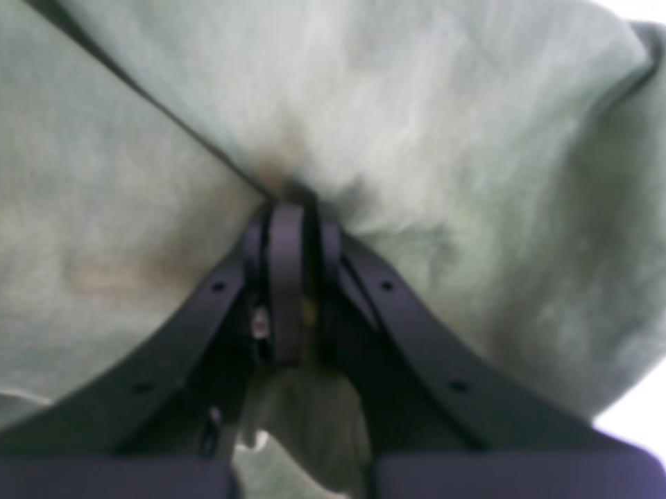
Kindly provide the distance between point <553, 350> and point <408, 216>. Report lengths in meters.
I'd say 0.063 meters.
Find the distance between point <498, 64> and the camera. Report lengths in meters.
Estimated at 0.121 meters.
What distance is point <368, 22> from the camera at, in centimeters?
Looks like 11.2 centimeters.
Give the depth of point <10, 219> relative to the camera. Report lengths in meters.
Looks like 0.114 meters.
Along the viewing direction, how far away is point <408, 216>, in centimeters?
Somewhere near 11.8 centimeters.
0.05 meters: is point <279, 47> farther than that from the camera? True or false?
True.
